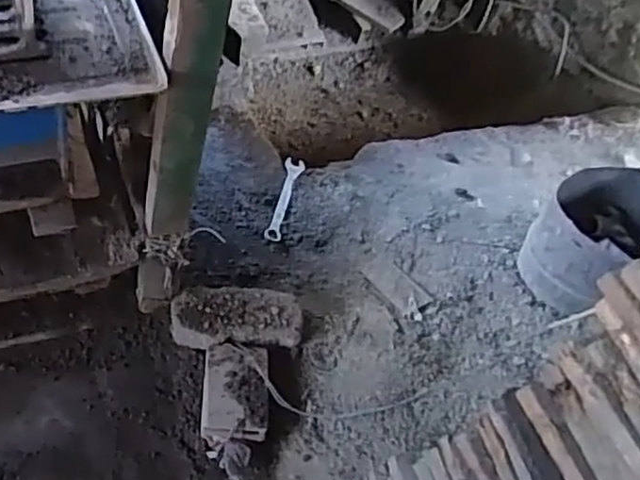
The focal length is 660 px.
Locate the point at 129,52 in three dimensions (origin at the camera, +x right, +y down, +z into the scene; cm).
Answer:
(-29.7, -29.2, 99.1)

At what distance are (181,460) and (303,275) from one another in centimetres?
56.1

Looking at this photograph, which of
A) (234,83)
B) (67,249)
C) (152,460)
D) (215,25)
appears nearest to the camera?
(215,25)

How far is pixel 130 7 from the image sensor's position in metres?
1.047

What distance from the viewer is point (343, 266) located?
1748mm

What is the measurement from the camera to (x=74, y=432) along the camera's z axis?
1.341 meters

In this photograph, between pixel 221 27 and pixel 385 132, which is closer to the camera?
pixel 221 27

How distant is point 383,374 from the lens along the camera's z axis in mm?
1517

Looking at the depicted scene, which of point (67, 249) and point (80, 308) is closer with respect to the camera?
point (67, 249)

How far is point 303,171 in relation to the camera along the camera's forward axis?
200.9 centimetres

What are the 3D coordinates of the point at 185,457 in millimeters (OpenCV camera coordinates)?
(-297, 477, 1396)

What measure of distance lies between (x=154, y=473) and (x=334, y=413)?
41.0 centimetres

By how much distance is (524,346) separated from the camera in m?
1.629

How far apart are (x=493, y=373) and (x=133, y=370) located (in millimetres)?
804

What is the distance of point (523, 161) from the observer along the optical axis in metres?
2.216

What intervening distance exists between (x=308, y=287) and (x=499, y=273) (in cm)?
48.8

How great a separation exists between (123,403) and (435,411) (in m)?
0.675

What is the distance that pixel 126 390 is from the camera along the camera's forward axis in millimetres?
1435

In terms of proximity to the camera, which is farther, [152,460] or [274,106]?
[274,106]

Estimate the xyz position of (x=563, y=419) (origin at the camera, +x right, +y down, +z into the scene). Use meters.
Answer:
(0.315, 0.244, 0.975)

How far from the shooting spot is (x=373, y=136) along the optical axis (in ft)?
9.306

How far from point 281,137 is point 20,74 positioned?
69.92 inches

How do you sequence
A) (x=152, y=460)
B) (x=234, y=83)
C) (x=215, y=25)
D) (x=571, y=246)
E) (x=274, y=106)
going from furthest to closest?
(x=274, y=106) > (x=234, y=83) > (x=571, y=246) > (x=152, y=460) > (x=215, y=25)
